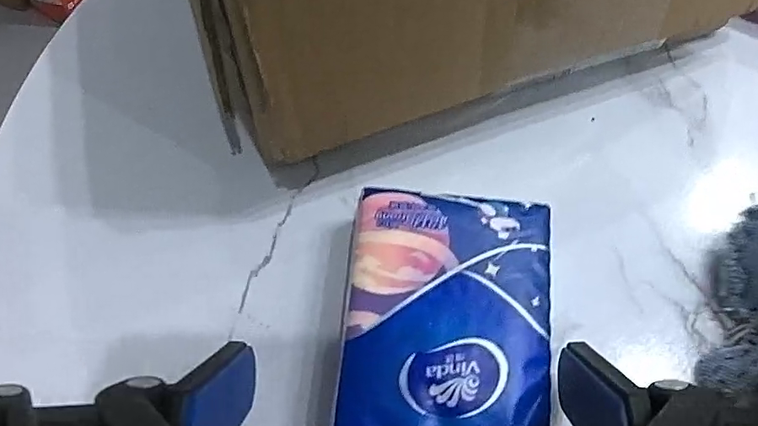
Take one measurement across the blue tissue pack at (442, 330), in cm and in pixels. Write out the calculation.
Physical size: about 5.0 cm
Endpoints: (345, 321), (549, 341)
Size in the image = sqrt((549 - 345)^2 + (341 - 321)^2) = 205 px
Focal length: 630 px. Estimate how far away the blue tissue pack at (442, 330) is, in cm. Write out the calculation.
Depth = focal length * physical size / size in the image = 630 * 5.0 / 205 = 15.4 cm
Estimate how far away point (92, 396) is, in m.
0.16
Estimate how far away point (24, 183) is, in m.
0.19
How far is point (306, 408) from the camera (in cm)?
16.0
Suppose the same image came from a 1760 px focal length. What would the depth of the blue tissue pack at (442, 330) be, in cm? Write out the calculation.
Depth = focal length * physical size / size in the image = 1760 * 5.0 / 205 = 42.9 cm
